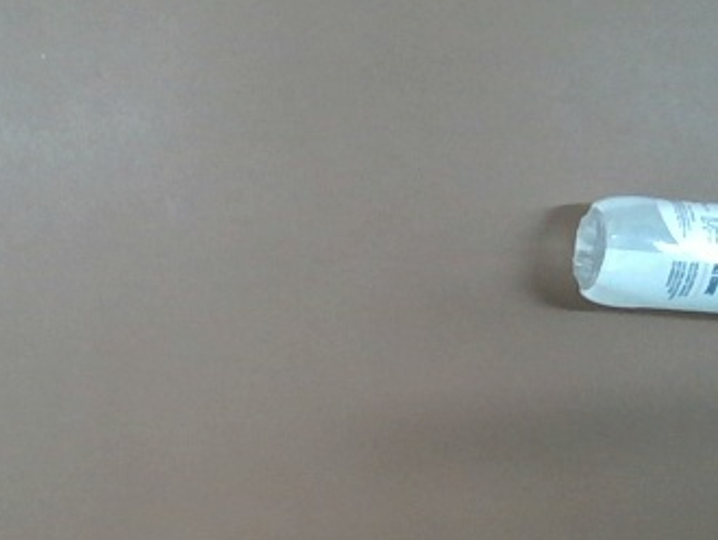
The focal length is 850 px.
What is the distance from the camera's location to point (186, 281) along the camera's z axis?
0.61m

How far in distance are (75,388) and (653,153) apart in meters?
0.46

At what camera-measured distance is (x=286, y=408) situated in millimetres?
628

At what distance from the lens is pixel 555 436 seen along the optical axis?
0.65 metres

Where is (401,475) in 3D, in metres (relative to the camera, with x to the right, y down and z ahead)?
(0.032, 0.157, 0.640)

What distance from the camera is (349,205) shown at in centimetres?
62.0

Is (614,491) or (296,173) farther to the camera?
(614,491)

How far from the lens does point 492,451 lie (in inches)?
25.36

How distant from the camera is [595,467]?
65.2cm

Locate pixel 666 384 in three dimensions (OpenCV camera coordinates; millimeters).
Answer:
(229, 87, 652)

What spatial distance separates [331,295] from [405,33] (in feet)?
0.62

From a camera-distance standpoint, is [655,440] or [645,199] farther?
[655,440]

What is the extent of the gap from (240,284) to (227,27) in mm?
181

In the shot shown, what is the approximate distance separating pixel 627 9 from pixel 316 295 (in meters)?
0.29

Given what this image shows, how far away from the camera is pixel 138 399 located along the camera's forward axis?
0.62 meters

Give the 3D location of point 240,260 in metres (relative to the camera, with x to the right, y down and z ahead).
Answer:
(-0.088, -0.007, 0.616)

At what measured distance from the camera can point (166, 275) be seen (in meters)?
0.61

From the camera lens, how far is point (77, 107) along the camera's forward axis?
0.60 metres

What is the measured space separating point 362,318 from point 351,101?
0.512 feet

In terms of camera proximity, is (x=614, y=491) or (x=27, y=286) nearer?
(x=27, y=286)

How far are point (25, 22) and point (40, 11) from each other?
13 mm
